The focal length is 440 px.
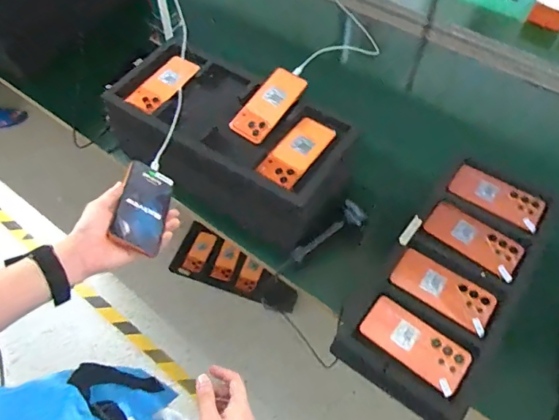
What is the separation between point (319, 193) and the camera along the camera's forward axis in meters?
0.91

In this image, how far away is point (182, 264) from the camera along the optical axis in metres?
1.61

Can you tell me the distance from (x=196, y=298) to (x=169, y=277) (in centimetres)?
12.9

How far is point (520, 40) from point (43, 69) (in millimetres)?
1392

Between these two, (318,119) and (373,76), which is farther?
(373,76)

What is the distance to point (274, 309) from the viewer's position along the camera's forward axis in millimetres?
1517

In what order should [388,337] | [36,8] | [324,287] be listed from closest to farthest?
[388,337]
[324,287]
[36,8]

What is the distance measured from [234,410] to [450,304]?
433 millimetres

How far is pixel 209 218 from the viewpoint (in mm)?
921

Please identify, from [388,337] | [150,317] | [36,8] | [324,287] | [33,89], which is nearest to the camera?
[388,337]

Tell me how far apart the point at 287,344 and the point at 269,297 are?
169 mm

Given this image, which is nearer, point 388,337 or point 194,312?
point 388,337

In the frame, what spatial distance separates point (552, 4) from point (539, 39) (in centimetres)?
9.5

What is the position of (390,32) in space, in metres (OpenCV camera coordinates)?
(0.421, -0.672, 1.687)

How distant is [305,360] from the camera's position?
142.7 cm

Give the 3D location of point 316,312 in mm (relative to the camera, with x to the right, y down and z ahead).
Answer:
(121, 341, 1479)

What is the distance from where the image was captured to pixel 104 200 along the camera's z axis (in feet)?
1.98

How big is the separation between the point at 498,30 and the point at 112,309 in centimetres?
150.2

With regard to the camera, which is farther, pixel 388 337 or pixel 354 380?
pixel 354 380

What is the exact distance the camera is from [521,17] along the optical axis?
4.117 ft

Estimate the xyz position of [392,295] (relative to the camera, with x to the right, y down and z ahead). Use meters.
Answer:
(0.197, 0.150, 0.775)

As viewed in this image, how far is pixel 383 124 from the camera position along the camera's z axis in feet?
6.05

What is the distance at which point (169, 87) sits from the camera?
91.3 centimetres
